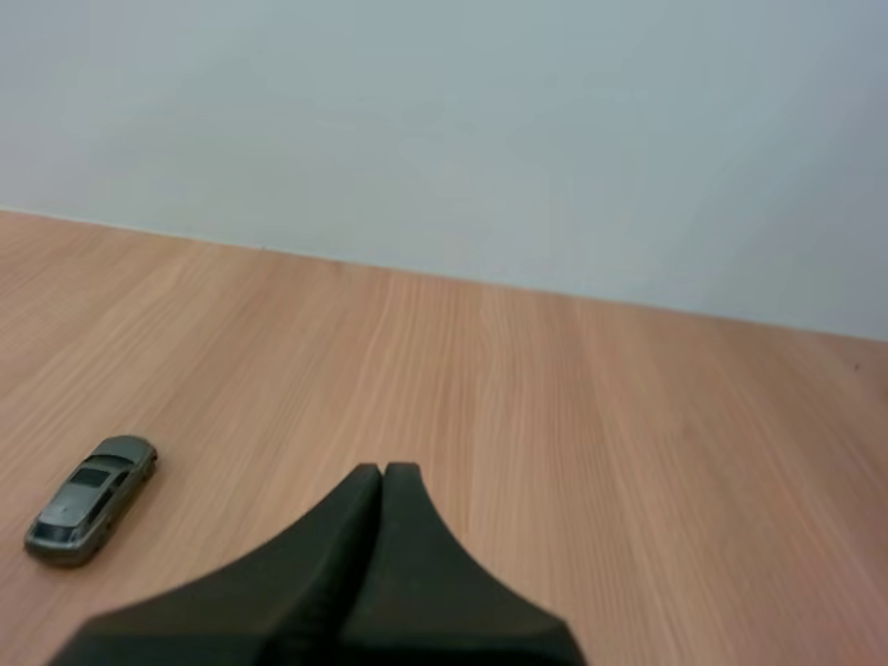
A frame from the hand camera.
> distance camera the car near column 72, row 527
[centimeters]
Roughly 21.8 cm from the viewpoint.
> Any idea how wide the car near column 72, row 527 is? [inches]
Probably around 1.1 in.
